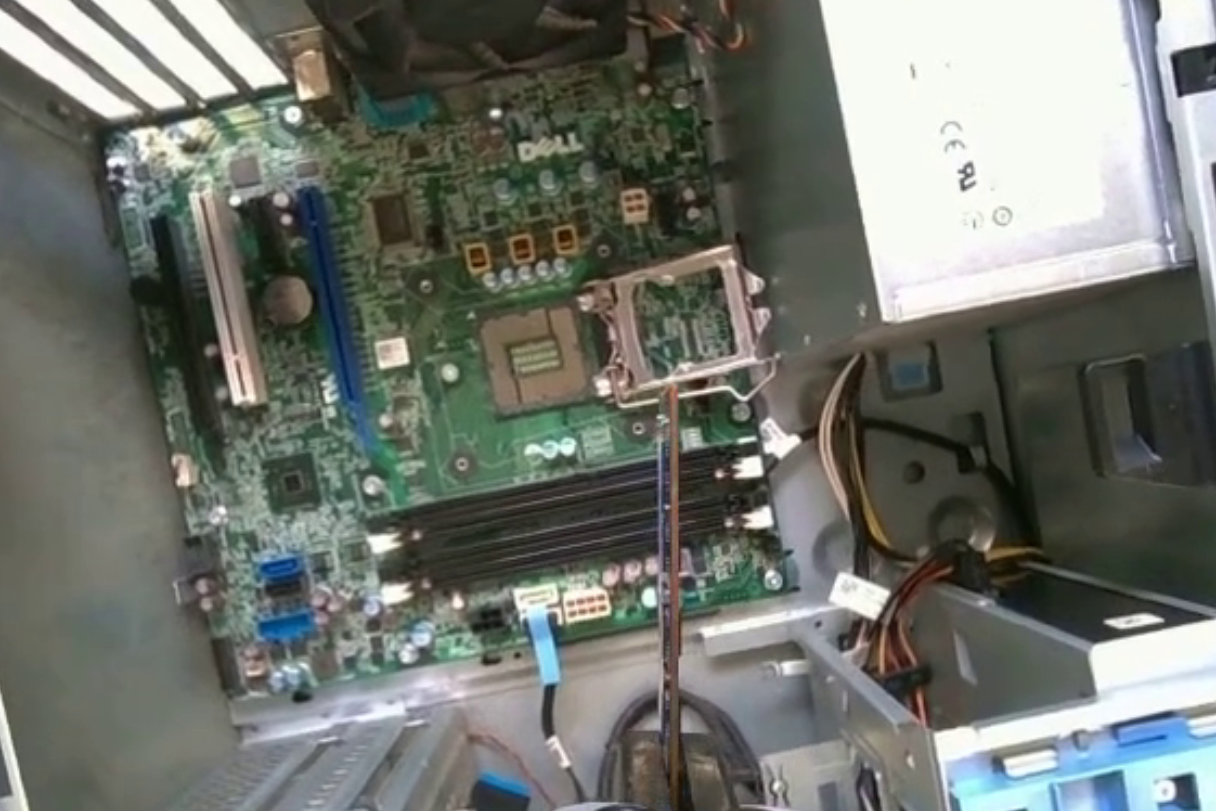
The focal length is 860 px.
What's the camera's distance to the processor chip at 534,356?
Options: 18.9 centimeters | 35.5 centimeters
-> 35.5 centimeters
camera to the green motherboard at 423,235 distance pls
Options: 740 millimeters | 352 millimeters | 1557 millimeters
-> 352 millimeters
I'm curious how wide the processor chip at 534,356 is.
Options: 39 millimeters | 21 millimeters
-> 39 millimeters
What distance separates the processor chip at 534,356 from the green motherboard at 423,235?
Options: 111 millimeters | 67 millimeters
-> 67 millimeters
